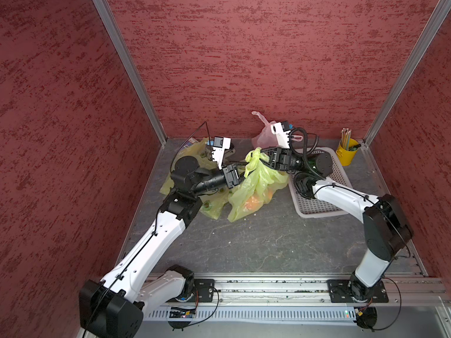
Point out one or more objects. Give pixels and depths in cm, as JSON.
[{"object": "yellow pencil cup", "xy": [347, 157], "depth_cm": 107.1}, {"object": "white slotted cable duct", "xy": [159, 313], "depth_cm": 71.6}, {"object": "colored pencils bundle", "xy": [346, 133], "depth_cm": 102.4}]
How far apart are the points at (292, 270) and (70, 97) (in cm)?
93.2
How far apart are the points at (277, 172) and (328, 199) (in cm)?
16.2
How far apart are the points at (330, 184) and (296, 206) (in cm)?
27.4
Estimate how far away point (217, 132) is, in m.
1.234
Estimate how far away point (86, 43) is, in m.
0.699
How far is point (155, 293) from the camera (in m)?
0.518
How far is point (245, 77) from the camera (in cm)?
96.7
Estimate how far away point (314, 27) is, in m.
0.803
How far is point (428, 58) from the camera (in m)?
0.841
